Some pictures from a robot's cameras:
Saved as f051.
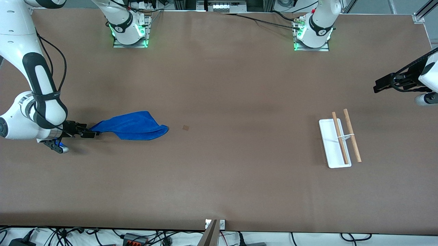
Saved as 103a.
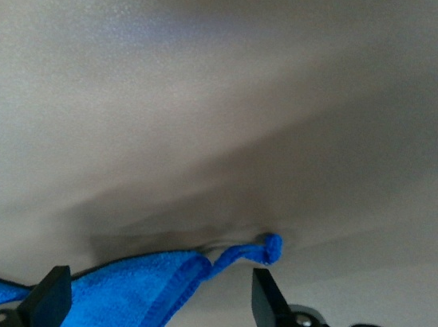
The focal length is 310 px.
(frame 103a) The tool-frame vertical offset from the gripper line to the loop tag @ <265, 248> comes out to 0.022m up.
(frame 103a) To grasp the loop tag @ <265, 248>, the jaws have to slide right.
